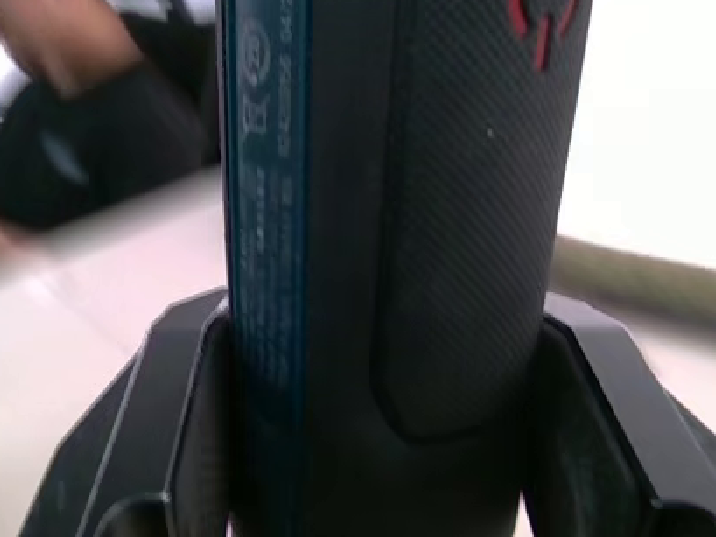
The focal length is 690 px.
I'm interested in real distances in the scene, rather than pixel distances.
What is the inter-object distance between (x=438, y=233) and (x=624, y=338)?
0.03 m

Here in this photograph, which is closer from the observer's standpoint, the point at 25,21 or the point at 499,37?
the point at 499,37

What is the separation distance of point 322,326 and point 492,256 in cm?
1.7

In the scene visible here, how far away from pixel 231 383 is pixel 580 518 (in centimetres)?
3.9

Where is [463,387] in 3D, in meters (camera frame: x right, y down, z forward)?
(0.010, 0.012, 0.069)

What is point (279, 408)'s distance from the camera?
0.07 m

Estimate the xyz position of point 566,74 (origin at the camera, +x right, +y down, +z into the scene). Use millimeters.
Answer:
(19, -18, 63)

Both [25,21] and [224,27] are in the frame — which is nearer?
[224,27]

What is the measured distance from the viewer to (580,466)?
0.07 meters

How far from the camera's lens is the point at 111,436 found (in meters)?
0.06

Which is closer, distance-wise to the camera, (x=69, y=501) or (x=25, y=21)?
(x=69, y=501)

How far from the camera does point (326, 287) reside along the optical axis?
0.06m

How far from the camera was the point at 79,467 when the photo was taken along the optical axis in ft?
0.19

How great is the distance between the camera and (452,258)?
0.06m

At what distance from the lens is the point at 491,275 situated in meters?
0.07

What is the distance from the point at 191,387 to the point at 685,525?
45mm

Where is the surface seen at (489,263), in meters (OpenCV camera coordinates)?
(0.012, 0.000, 0.065)

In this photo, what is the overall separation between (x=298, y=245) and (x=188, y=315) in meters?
0.02

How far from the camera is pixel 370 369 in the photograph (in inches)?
2.60

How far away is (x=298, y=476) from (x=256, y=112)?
3.8 cm

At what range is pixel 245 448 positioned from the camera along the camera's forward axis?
77 millimetres
